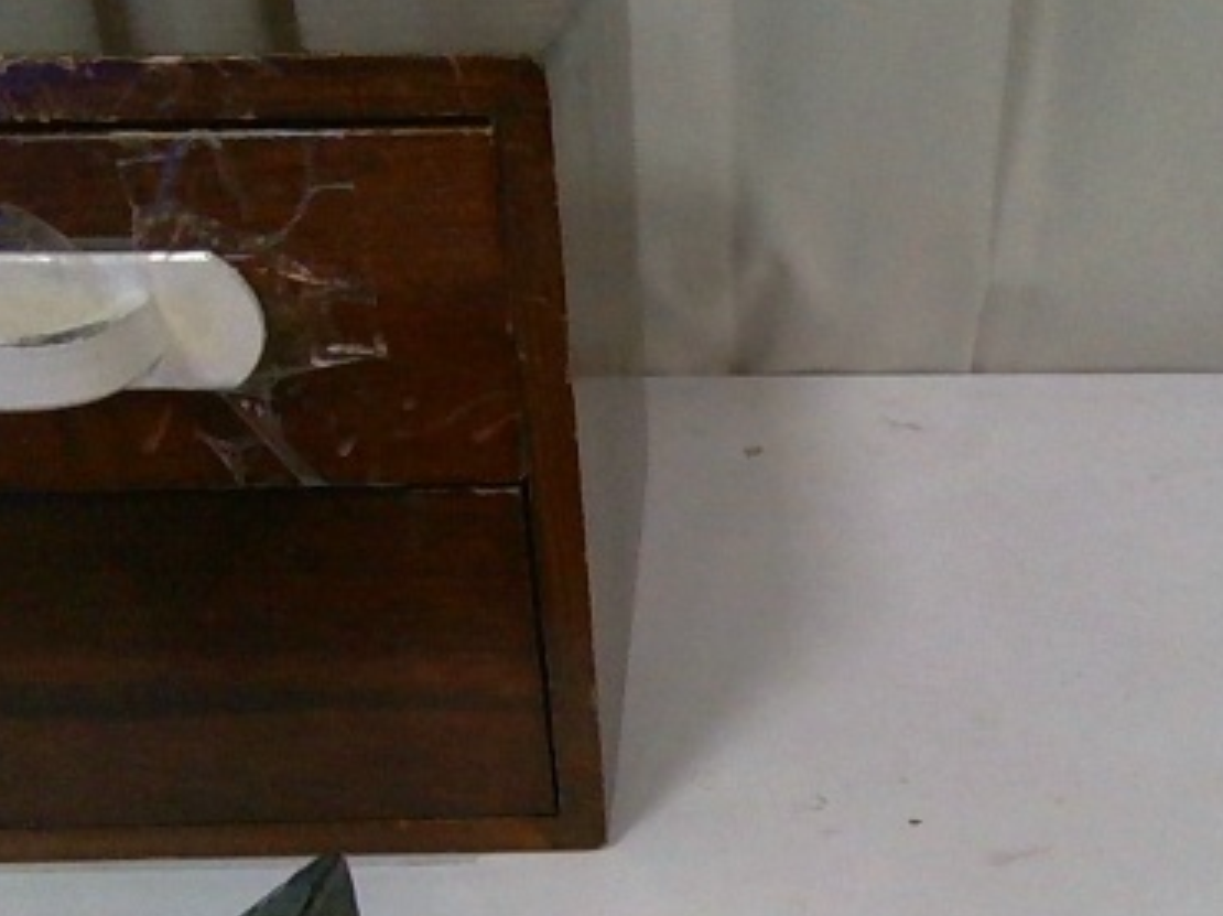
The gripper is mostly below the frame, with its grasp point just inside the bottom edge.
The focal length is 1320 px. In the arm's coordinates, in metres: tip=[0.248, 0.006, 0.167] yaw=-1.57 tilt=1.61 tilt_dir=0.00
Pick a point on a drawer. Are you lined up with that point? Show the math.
Drawer: at (421, 279)
Going straight down, the gripper lands: below the image
Offset right in the image ≈ -0.082 m
Offset up in the image ≈ 0.201 m
Image right, in the arm's axes = (cos(yaw), sin(yaw)) = (cos(-1.57), sin(-1.57)) = (0.001, -1.000)
Image up, in the arm's axes = (-sin(yaw), cos(yaw)) = (1.000, 0.001)
Move = offset right * image right + offset up * image up = -0.082 * (0.001, -1.000) + 0.201 * (1.000, 0.001) = (0.201, 0.082) m
Target = tip + move = (0.248, 0.006) + (0.201, 0.082) = (0.449, 0.088) m
Length of the move = sqrt(0.201^2 + 0.082^2) = 0.217 m
Lined up (within 0.02 m)? 0.217 >= 0.02, so no
